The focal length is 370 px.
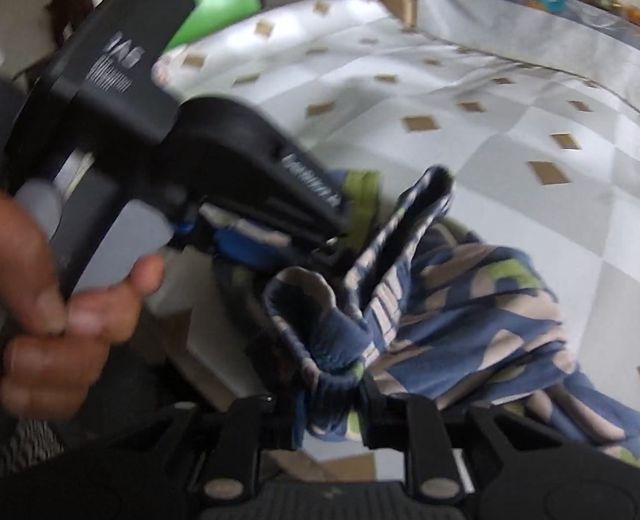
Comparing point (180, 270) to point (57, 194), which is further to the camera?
point (180, 270)

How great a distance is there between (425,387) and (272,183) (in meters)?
0.118

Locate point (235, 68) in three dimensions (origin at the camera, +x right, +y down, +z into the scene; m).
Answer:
(-0.169, -0.382, 0.642)

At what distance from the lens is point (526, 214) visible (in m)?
0.307

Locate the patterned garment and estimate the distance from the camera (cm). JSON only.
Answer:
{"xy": [461, 310], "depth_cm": 19.1}

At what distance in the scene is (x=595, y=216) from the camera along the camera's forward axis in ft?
0.974

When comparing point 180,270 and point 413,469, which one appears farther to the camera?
point 180,270

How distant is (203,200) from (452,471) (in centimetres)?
13.0

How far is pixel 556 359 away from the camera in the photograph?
0.163 metres

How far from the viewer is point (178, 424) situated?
75 mm

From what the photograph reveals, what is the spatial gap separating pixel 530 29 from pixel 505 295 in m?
1.631

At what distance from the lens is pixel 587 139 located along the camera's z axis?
0.461 m

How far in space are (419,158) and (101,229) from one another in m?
0.333

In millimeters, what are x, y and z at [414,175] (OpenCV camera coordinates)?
(95, -87, 358)

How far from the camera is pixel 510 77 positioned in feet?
2.092

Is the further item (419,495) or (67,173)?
(67,173)

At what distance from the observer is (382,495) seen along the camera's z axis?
5.2cm

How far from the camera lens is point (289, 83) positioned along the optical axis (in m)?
0.579
